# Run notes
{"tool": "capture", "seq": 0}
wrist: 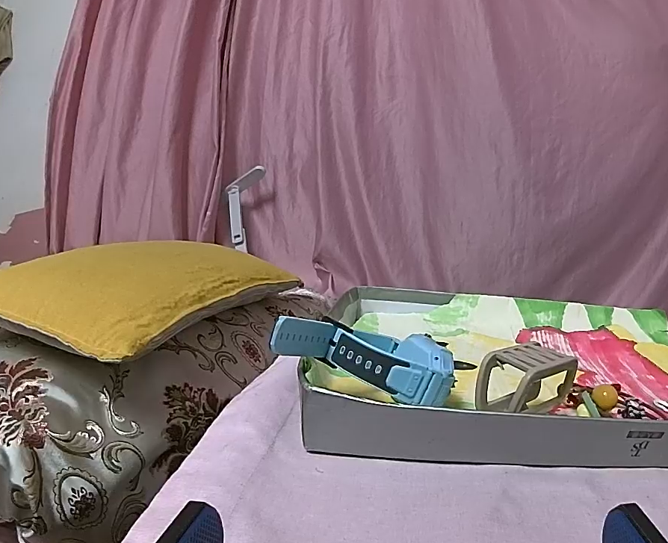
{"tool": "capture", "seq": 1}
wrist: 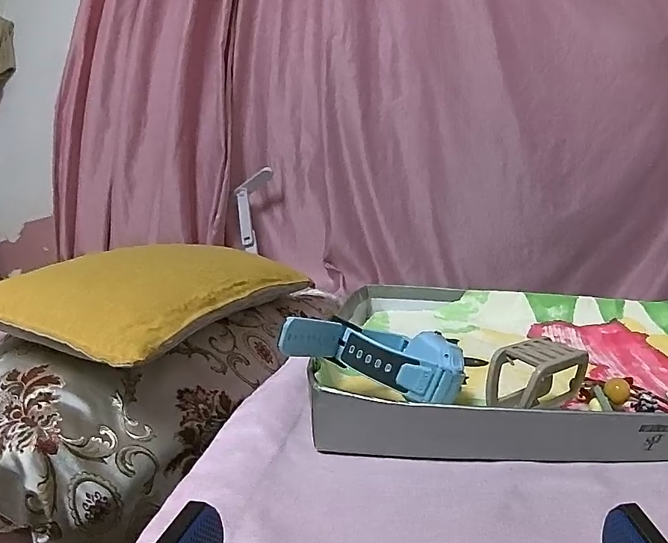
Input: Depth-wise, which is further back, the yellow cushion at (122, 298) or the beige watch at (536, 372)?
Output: the yellow cushion
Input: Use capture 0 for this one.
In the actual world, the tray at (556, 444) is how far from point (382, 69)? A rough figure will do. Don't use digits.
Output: one thousand three hundred thirteen millimetres
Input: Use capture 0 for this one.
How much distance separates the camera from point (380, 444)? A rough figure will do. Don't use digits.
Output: two hundred twelve millimetres
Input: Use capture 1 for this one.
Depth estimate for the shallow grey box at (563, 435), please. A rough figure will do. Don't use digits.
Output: one hundred ninety-three millimetres
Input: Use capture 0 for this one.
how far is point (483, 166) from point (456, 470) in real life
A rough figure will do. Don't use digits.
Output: one thousand one hundred eighty-eight millimetres
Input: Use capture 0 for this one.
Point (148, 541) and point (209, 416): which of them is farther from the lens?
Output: point (209, 416)
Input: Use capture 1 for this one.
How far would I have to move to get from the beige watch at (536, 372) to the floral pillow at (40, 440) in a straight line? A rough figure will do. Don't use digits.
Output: four hundred sixty-one millimetres
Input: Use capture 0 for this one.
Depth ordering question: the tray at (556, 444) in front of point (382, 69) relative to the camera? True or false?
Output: true
